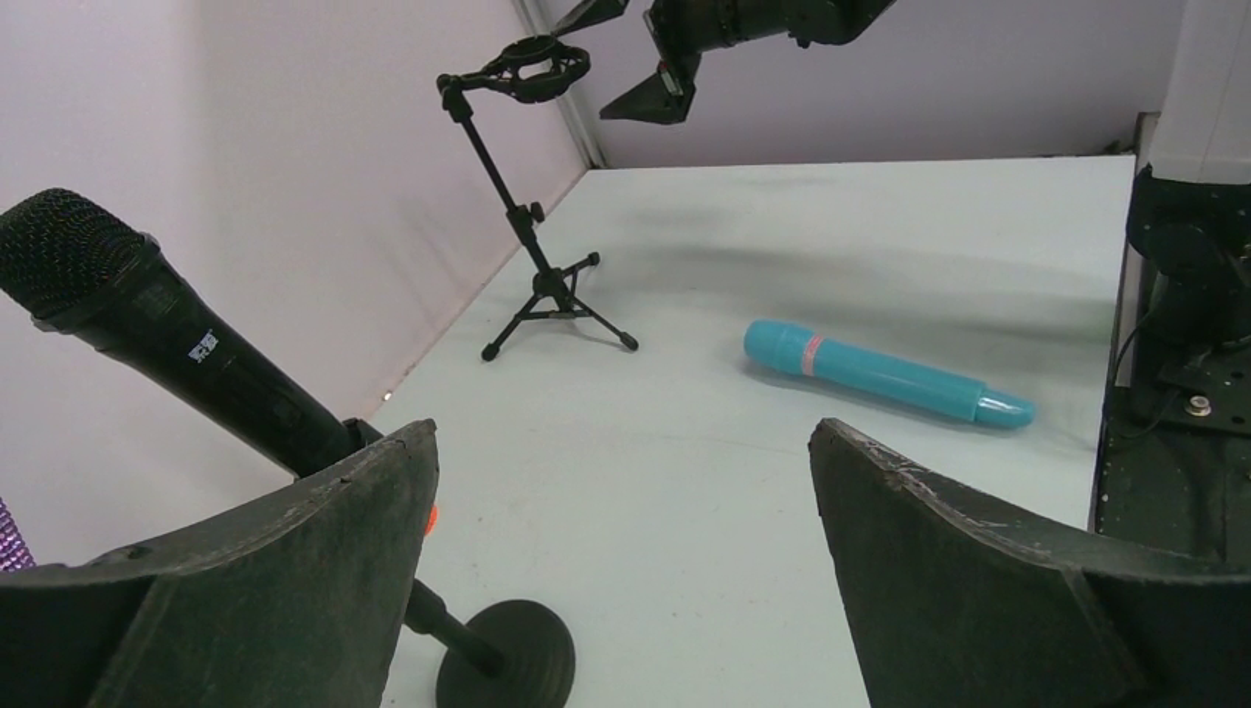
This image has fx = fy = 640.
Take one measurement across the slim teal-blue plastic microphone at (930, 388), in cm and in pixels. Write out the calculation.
Physical size ≈ 23.6 cm
Opposite edges: (745, 335), (1033, 418)
Size in pixels = sqrt((1033 - 745)^2 + (418 - 335)^2) = 300 px
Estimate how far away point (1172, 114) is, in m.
0.371
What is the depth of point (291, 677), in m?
0.085
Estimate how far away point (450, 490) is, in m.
0.627
